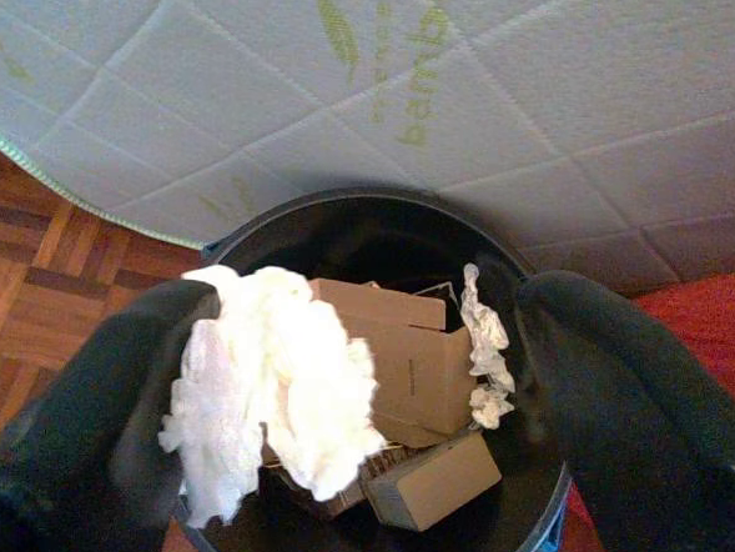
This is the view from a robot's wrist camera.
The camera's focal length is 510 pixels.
I'd like to know how much farther the smaller white scrap at pixel column 486, row 346 is than the crumpled white tissue at pixel column 277, row 389 from where the camera is. [mm] -> about 308 millimeters
How far does the surface at column 659, row 26 lie from the point of view of this shot in mm? -> about 195 millimeters
Give me the direct distance from the surface at column 471, row 105 to the smaller white scrap at pixel column 486, row 346. [mm] -> about 207 millimeters
The surface at column 162, row 463 and the surface at column 471, row 105: which is further from the camera? -> the surface at column 471, row 105
How far does the surface at column 476, row 280 sit from the crumpled white tissue at pixel column 277, row 389 in mm? -> about 328 millimeters
How far is the surface at column 9, row 360 from where the picture was taken in mm? -> about 660 millimeters
